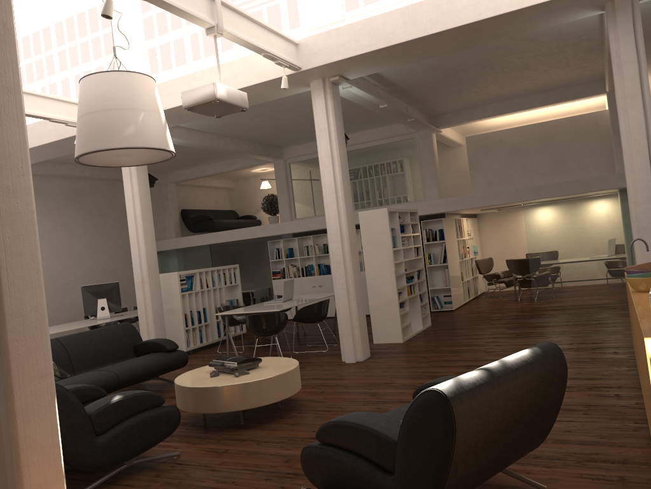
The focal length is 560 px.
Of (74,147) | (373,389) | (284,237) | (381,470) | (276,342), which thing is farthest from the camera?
(284,237)

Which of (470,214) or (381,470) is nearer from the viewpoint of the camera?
(381,470)

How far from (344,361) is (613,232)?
24.8ft

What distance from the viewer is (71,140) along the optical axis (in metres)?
12.2

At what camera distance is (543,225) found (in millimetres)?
13900

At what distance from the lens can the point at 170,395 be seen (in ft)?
29.3

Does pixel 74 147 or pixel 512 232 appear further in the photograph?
pixel 512 232

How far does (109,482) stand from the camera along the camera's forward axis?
5.49 metres

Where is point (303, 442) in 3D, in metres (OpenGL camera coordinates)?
(-0.23, -2.10, -6.00)

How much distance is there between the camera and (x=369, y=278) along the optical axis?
11.5 metres

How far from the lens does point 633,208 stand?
7872mm

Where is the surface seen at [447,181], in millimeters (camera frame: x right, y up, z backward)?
(4207, 2175, -19383)

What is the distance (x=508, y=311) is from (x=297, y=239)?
6.50m

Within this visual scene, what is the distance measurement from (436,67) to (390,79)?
0.97m

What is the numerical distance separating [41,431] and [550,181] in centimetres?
1354

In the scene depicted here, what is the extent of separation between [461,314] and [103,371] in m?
8.89

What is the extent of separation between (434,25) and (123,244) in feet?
43.3

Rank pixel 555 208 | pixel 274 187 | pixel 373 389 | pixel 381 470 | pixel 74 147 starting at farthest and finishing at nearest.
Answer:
pixel 274 187 > pixel 555 208 > pixel 74 147 > pixel 373 389 > pixel 381 470

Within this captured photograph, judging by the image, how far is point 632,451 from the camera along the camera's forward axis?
189 inches

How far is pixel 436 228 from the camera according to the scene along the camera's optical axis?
50.8ft

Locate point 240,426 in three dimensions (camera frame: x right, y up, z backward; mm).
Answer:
(-1031, -2204, -6846)

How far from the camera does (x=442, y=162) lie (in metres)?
19.5

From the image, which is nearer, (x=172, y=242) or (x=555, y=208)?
(x=555, y=208)
